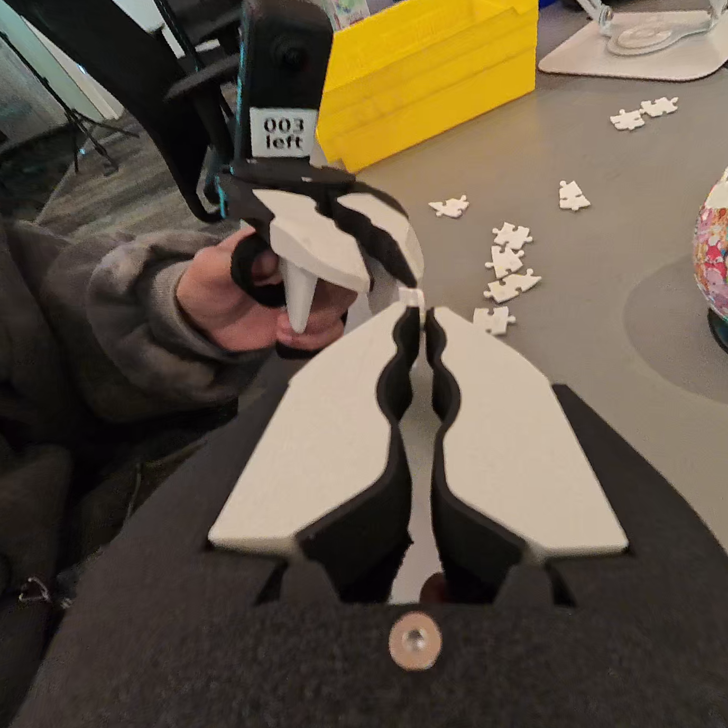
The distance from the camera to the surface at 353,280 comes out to 6.8 inches.
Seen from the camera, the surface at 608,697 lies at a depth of 1.7 inches.
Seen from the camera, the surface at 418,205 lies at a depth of 17.8 inches.
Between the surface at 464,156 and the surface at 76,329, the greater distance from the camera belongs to the surface at 464,156.
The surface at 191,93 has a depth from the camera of 39.4 inches.
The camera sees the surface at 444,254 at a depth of 15.4 inches.
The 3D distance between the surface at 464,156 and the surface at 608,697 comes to 20.7 inches.
